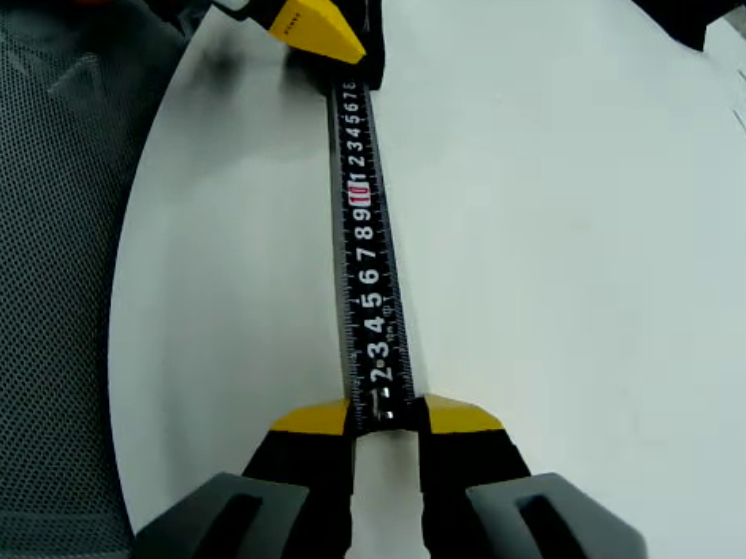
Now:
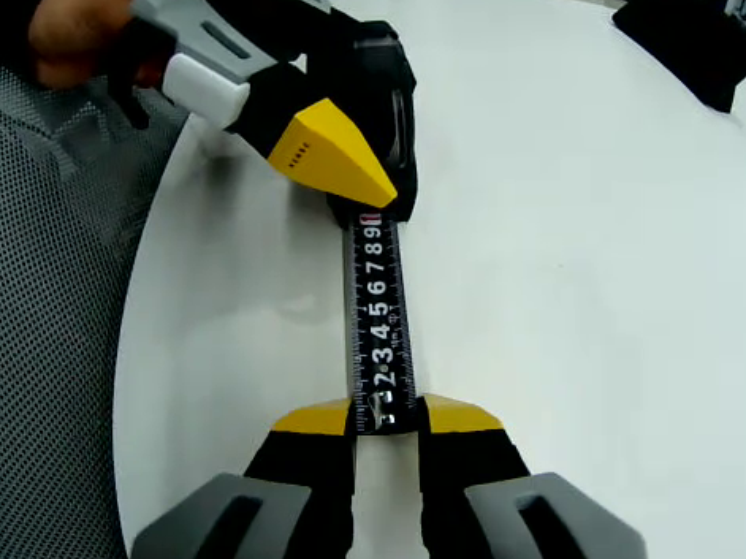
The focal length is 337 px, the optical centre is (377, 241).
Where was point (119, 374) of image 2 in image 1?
[124, 240]
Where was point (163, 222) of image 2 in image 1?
[171, 114]
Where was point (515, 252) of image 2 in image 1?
[475, 116]
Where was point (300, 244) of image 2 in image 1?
[292, 113]
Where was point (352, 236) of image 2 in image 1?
[336, 98]
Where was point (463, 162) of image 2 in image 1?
[433, 55]
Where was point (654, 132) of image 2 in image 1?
[617, 50]
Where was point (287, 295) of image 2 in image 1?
[280, 149]
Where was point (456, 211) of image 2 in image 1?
[425, 87]
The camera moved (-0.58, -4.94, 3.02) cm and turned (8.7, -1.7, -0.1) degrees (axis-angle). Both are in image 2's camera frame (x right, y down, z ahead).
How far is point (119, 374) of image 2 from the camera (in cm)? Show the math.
In image 1: (124, 240)
Lens distortion: too large to triangulate
Depth ≈ 13.5 cm
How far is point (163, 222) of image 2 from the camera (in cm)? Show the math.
In image 1: (171, 114)
Lens distortion: too large to triangulate
Depth ≈ 18.9 cm
